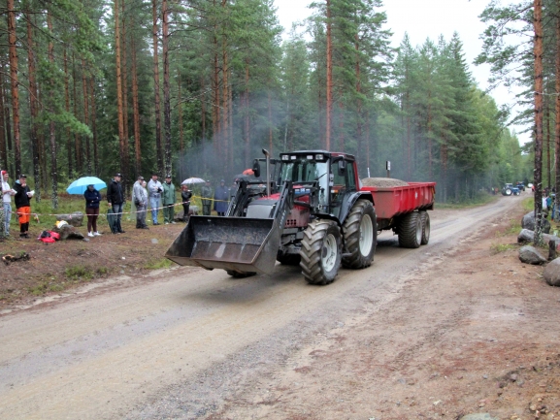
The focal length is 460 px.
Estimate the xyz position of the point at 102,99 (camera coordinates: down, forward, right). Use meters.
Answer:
(-8.69, 36.29, -13.94)

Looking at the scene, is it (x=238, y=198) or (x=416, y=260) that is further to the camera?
(x=416, y=260)

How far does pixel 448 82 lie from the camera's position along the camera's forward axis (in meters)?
41.4

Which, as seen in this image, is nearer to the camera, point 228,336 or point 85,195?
point 228,336

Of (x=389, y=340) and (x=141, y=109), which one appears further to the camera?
(x=141, y=109)

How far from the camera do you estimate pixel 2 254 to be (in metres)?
8.92

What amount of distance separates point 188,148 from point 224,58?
14.3m

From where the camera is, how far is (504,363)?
4.56 meters

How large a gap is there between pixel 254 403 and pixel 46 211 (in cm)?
1697

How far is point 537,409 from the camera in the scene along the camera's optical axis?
3.54m

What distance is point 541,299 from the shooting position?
732 centimetres

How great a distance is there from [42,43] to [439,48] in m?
39.0

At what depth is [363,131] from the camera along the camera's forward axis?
37.2 metres

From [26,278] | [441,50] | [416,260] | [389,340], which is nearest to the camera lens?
[389,340]

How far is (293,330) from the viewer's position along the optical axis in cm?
612

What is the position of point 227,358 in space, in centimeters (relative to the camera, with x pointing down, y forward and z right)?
(166, 516, -59)

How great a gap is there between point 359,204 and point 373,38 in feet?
78.7

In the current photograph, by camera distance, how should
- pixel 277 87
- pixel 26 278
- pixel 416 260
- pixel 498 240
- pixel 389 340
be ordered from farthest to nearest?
pixel 277 87
pixel 498 240
pixel 416 260
pixel 26 278
pixel 389 340

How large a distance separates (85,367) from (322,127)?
30.6 m

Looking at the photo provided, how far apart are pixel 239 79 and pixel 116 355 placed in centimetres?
2809

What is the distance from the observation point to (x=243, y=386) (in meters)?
4.52

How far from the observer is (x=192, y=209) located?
691 inches

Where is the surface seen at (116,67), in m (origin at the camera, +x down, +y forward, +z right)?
(-6.81, 22.06, -7.78)
